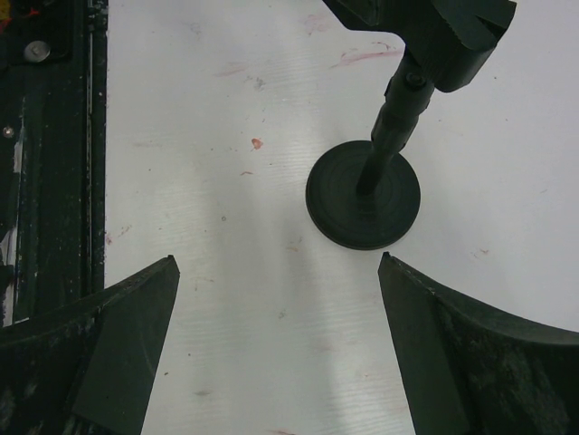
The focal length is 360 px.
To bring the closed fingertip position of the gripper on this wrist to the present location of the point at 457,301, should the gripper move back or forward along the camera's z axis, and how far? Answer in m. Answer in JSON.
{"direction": "back", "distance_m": 0.056}

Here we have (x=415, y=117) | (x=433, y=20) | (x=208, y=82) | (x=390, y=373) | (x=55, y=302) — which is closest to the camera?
(x=433, y=20)

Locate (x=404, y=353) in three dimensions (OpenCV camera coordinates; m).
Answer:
(0.038, 0.045, 0.118)

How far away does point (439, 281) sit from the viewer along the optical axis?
32.6 centimetres

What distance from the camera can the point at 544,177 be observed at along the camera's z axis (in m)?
0.354

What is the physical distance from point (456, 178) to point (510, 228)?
69mm

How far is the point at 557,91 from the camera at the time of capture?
383 mm

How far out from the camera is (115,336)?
0.320ft

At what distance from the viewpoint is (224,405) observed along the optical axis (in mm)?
299

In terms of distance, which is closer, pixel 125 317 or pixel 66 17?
pixel 125 317

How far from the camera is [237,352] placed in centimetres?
31.1

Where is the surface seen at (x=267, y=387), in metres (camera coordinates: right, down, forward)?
(-0.021, 0.143, 0.302)

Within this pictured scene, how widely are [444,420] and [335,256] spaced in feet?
0.809

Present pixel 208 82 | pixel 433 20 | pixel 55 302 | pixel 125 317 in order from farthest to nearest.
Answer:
pixel 208 82
pixel 55 302
pixel 433 20
pixel 125 317

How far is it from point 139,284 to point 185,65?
353 mm

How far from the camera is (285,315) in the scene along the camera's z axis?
0.319 meters

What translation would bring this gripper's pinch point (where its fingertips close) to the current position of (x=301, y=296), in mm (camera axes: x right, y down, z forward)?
(15, 51, 175)

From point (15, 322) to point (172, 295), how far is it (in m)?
0.275

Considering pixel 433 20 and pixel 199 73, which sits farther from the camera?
pixel 199 73

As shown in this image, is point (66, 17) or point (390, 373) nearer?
point (390, 373)

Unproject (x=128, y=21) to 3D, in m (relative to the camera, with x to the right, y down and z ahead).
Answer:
(-0.196, -0.236, 0.419)

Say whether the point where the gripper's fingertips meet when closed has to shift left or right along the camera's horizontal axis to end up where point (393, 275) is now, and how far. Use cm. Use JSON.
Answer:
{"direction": "right", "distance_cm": 4.3}

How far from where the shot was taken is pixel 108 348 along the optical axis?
93mm

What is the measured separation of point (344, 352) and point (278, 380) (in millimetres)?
62

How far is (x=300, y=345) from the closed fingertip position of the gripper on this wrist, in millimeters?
187

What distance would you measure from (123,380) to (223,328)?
0.221 meters

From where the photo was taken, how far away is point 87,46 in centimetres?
41.6
